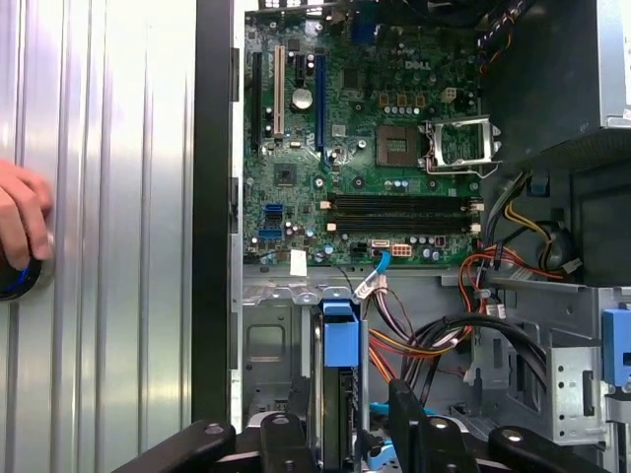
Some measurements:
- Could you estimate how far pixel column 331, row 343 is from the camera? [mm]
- ~235 millimeters
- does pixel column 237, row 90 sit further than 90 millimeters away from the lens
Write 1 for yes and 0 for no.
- 1
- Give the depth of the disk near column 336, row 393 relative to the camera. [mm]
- ~238 millimeters
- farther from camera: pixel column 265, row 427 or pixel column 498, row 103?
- pixel column 498, row 103
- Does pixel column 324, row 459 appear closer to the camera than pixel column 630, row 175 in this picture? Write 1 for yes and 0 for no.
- 1
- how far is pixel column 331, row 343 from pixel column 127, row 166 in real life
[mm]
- ~279 millimeters
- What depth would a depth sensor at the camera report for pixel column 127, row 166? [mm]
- ~382 millimeters
